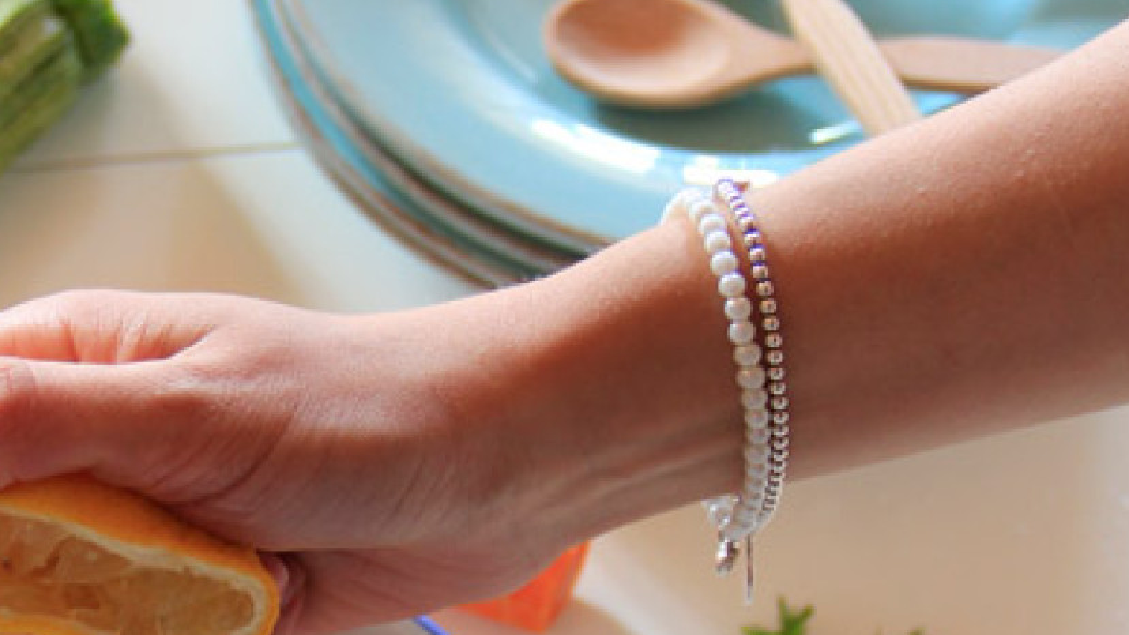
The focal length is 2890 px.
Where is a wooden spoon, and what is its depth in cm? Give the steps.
Location: (733, 51)
Edge pixels: (545, 34), (1041, 66)
Span in the image = √((1041 - 545)² + (66 - 34)²) = 497 px
True span ≈ 11.7 cm
Depth = focal length × true span / span in the image = 2890 × 11.7 / 497 = 68.0 cm
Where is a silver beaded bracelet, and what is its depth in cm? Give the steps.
Location: (751, 361)
Edge pixels: (730, 179), (751, 592)
Span in the image = √((751 - 730)² + (592 - 179)²) = 414 px
True span ≈ 7.6 cm
Depth = focal length × true span / span in the image = 2890 × 7.6 / 414 = 53.1 cm
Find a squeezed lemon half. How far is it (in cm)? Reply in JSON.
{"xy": [68, 577], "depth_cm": 51.8}
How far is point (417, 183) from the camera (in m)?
0.67
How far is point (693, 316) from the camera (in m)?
0.53
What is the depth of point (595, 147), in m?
0.67
